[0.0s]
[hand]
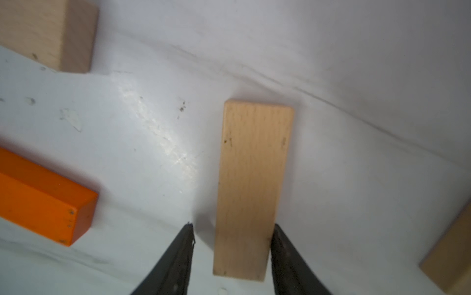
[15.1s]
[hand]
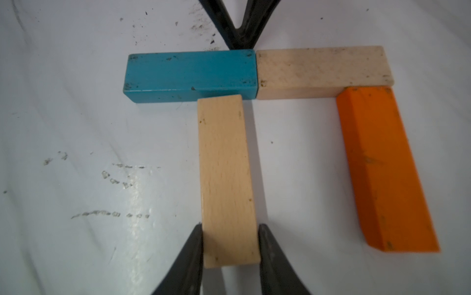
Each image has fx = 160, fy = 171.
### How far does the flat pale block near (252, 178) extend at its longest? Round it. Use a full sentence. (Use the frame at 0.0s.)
Measured end to end, the flat pale block near (252, 178) is approximately 9 centimeters.

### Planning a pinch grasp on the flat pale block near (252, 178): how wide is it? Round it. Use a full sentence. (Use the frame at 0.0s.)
To grasp the flat pale block near (252, 178), the gripper must open about 3 centimeters.

